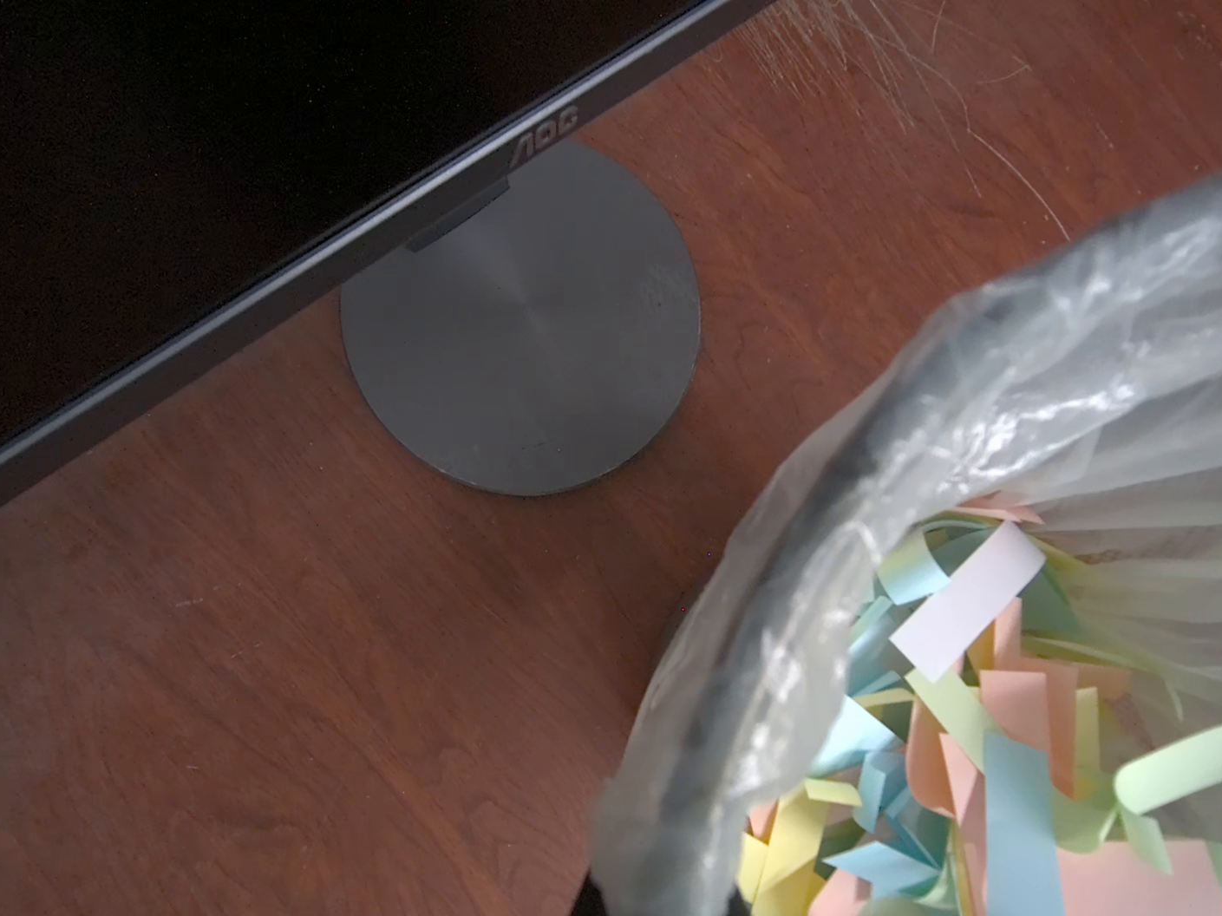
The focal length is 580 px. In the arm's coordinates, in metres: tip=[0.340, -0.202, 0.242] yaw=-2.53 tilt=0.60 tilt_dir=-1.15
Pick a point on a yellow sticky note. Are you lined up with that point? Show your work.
Yellow sticky note: pixel (839, 793)
Going straight down, the gripper lands at: (667, 856)
Offset right in the picture: about 0.066 m
Offset up in the picture: about -0.018 m (as if seen from straight overhead; perspective puts the point's pixel above the landing spot)
Picture right, in the arm's axes = (cos(yaw), sin(yaw)) = (cos(-2.53), sin(-2.53)) = (-0.819, -0.574)
Picture up, in the arm's axes = (-sin(yaw), cos(yaw)) = (0.574, -0.819)
Move = offset right * picture right + offset up * picture up = 0.066 * (-0.819, -0.574) + (-0.018) * (0.574, -0.819) = (-0.064, -0.023) m
New position = tip + move = (0.340, -0.202) + (-0.064, -0.023) = (0.276, -0.225) m
Length of the move = sqrt((-0.064)^2 + (-0.023)^2) = 0.068 m
Lined up (within 0.02 m)? 0.068 >= 0.02, so no
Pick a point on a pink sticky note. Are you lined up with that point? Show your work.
Pink sticky note: pixel (1117, 891)
Going straight down, the gripper lands at: (667, 856)
Offset right in the picture: about 0.128 m
Offset up in the picture: about -0.034 m
Picture right, in the arm's axes = (cos(yaw), sin(yaw)) = (cos(-2.53), sin(-2.53)) = (-0.819, -0.574)
Picture up, in the arm's axes = (-sin(yaw), cos(yaw)) = (0.574, -0.819)
Move = offset right * picture right + offset up * picture up = 0.128 * (-0.819, -0.574) + (-0.034) * (0.574, -0.819) = (-0.124, -0.046) m
New position = tip + move = (0.340, -0.202) + (-0.124, -0.046) = (0.216, -0.248) m
Length of the move = sqrt((-0.124)^2 + (-0.046)^2) = 0.132 m
Lined up (within 0.02 m)? 0.132 >= 0.02, so no
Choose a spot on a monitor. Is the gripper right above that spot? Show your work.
Monitor: pixel (122, 179)
Going straight down, the gripper lands at: (667, 856)
Offset right in the picture: about -0.108 m
Offset up in the picture: about 0.118 m
Picture right, in the arm's axes = (cos(yaw), sin(yaw)) = (cos(-2.53), sin(-2.53)) = (-0.819, -0.574)
Picture up, in the arm's axes = (-sin(yaw), cos(yaw)) = (0.574, -0.819)
Move = offset right * picture right + offset up * picture up = -0.108 * (-0.819, -0.574) + 0.118 * (0.574, -0.819) = (0.156, -0.035) m
New position = tip + move = (0.340, -0.202) + (0.156, -0.035) = (0.496, -0.237) m
Length of the move = sqrt(0.156^2 + (-0.035)^2) = 0.160 m
Lined up (within 0.02 m)? 0.160 >= 0.02, so no
